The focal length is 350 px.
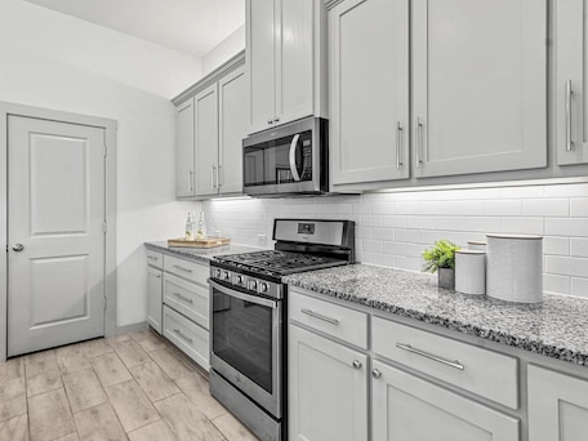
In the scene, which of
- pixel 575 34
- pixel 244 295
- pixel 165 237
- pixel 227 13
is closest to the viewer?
pixel 575 34

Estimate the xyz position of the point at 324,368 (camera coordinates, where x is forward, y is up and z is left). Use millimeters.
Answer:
(1600, -657, -133)

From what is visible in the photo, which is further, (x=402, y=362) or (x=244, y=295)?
(x=244, y=295)

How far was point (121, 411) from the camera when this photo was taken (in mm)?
2208

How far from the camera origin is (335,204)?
2.43 m

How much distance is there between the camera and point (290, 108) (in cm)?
212

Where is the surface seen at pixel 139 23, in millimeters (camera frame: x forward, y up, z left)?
(3333, 1917, 1503)

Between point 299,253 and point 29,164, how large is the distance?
250cm

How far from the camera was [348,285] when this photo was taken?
161 centimetres

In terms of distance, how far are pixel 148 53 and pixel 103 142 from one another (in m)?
1.11

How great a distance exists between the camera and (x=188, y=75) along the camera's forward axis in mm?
3981

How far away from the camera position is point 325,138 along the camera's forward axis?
2.02 metres

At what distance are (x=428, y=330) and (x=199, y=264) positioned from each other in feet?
6.08

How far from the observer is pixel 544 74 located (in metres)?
1.21

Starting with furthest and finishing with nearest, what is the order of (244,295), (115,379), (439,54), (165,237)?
(165,237) → (115,379) → (244,295) → (439,54)

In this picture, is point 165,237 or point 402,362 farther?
point 165,237

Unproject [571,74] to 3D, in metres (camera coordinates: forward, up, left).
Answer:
(1.15, 0.47, -0.89)

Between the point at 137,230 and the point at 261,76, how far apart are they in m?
2.20

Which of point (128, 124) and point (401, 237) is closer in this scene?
point (401, 237)

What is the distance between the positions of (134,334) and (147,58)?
2881 millimetres

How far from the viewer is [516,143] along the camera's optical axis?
129cm

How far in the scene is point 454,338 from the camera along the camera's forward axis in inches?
45.4

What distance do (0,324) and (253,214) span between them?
7.51 ft
